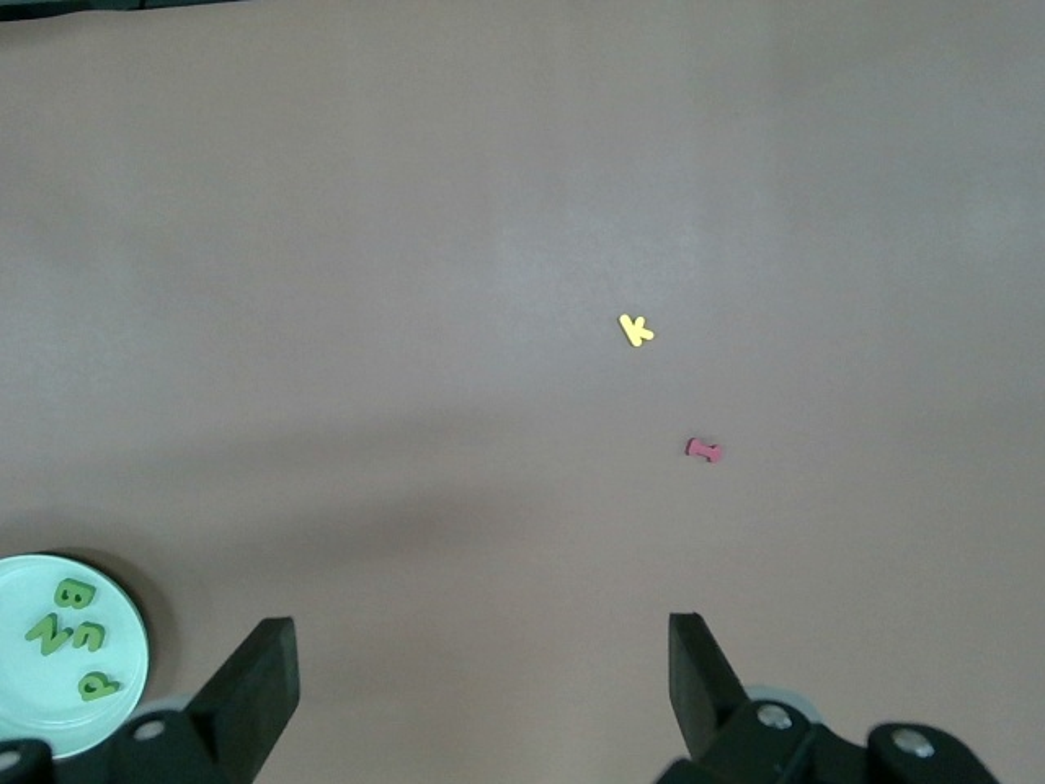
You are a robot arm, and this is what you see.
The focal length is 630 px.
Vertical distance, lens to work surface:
61.5cm
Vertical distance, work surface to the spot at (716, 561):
0.0cm
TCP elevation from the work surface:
45.7cm
